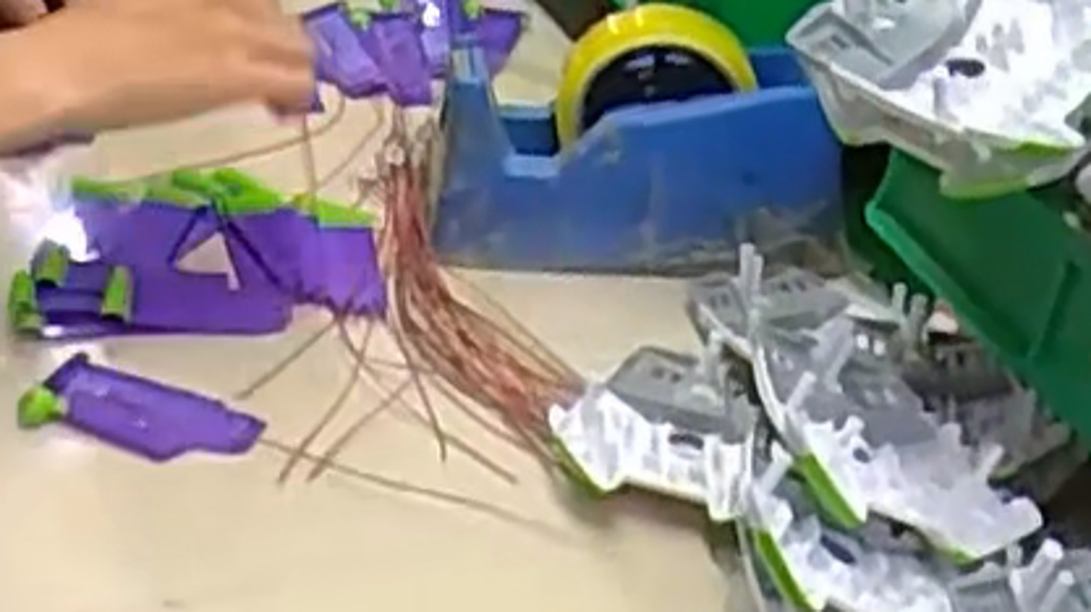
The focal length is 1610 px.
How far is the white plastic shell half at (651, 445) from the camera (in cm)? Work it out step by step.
Endpoints: (548, 419), (755, 420)
True span ≈ 8.7 cm
Span in pixels = √((755 - 548)² + (420 - 419)²) = 207 px
Depth = focal length · true span / span in pixels = 1610 · 8.7 / 207 = 67.7 cm
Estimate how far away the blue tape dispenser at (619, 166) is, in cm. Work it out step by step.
Endpoints: (441, 156), (844, 156)
True span ≈ 19.6 cm
Span in pixels = 844 - 441 = 403 px
Depth = focal length · true span / span in pixels = 1610 · 19.6 / 403 = 78.3 cm
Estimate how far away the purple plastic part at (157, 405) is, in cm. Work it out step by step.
Endpoints: (34, 386), (255, 446)
True span ≈ 9.3 cm
Span in pixels = √((255 - 34)² + (446 - 386)²) = 229 px
Depth = focal length · true span / span in pixels = 1610 · 9.3 / 229 = 65.4 cm
